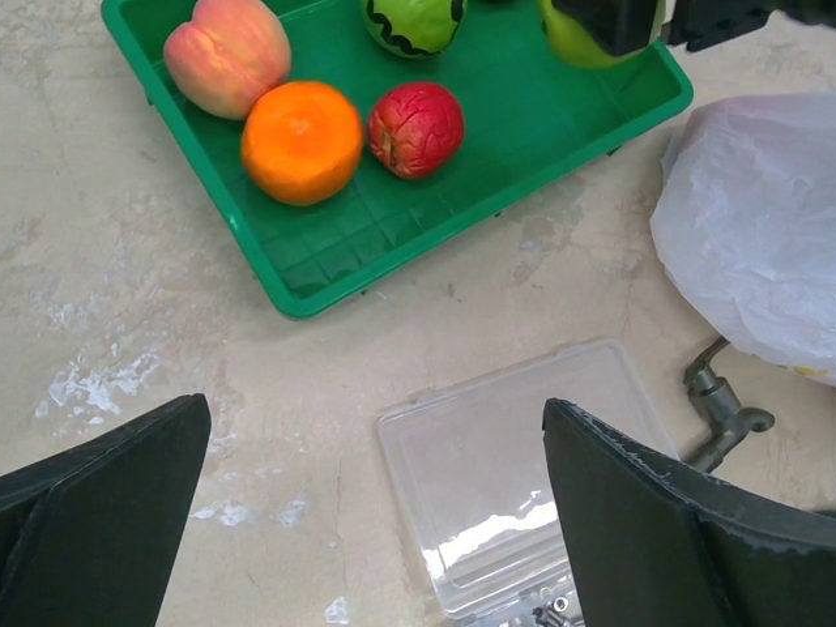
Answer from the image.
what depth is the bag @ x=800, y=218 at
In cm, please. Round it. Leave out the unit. 37
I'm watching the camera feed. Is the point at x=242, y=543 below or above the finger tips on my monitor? Below
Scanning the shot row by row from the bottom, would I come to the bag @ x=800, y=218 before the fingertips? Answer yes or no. No
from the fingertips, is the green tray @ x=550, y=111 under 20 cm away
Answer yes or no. No
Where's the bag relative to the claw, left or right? right
